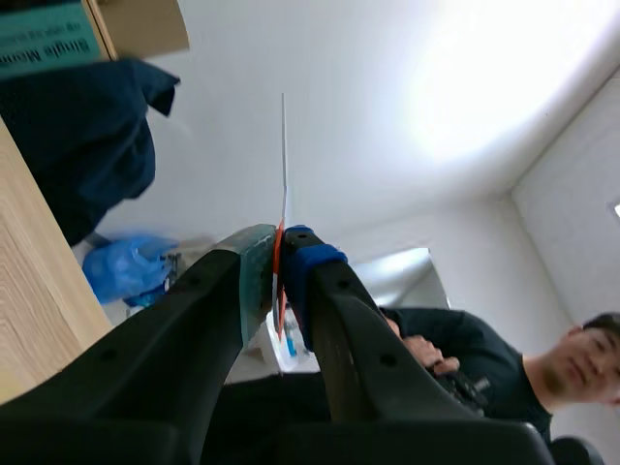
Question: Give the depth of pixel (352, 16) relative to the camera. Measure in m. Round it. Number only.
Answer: 1.0

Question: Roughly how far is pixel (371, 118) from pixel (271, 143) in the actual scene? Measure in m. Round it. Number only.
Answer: 0.4

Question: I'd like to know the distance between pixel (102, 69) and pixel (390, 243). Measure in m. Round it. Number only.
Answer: 2.1

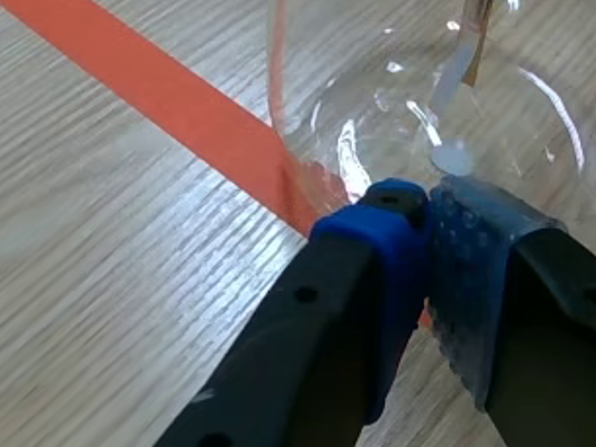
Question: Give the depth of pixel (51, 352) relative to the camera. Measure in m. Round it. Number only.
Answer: 0.2

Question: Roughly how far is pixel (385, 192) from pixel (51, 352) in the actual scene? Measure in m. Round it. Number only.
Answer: 0.1

